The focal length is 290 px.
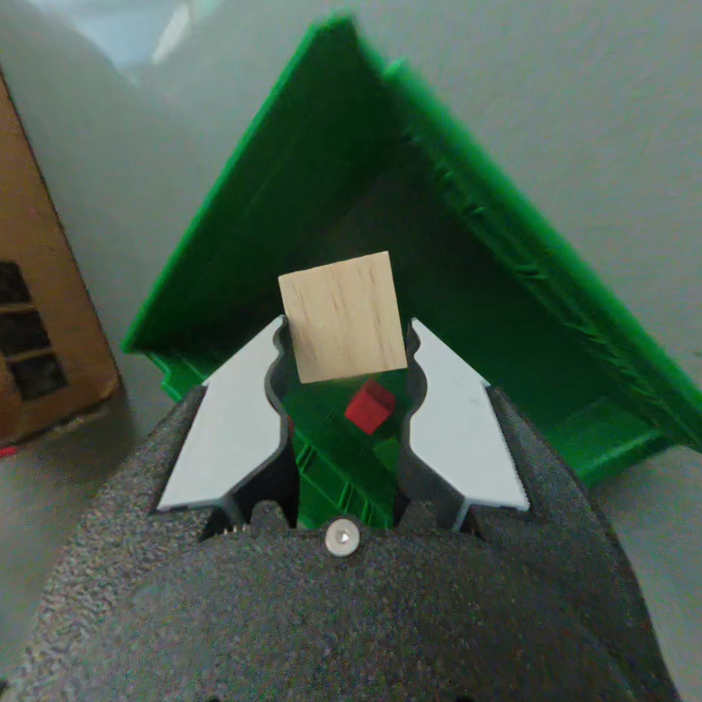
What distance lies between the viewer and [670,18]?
166 millimetres

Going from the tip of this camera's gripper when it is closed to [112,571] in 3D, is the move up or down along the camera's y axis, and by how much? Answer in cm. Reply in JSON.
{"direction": "down", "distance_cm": 5.2}

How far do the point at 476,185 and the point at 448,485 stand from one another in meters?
0.129

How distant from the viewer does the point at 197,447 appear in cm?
7.3

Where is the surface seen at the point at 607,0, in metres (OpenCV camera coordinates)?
(0.147, -0.202, 0.169)

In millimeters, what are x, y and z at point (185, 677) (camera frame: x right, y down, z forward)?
(-21, 42, 38)

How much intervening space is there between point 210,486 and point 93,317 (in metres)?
0.352

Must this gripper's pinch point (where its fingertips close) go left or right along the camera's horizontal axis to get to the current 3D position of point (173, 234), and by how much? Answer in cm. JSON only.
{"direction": "left", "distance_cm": 16.6}

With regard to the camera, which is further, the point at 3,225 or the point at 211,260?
the point at 3,225

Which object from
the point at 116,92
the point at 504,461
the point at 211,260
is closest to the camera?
the point at 504,461

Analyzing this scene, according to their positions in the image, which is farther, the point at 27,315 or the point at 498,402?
the point at 27,315

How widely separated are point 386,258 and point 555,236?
0.069 metres

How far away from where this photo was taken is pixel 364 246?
0.238 m

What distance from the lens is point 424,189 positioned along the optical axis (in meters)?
0.216

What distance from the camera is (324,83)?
13.9 centimetres

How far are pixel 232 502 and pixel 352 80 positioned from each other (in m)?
0.191

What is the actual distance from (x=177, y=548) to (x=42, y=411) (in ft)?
1.063

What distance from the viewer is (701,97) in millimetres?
173

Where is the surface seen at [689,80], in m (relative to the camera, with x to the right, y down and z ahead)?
(0.198, -0.158, 0.172)

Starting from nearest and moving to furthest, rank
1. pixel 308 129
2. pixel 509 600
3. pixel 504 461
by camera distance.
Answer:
1. pixel 509 600
2. pixel 504 461
3. pixel 308 129

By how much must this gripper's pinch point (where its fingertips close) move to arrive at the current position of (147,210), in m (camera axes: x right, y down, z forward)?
(-0.189, -0.116, 0.120)

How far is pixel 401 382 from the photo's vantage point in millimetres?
262

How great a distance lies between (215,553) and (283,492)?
0.027 meters

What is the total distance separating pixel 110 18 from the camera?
23.0 centimetres

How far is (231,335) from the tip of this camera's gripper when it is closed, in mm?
144

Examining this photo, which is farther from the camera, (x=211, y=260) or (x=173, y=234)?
(x=173, y=234)

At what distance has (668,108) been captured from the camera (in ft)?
0.582
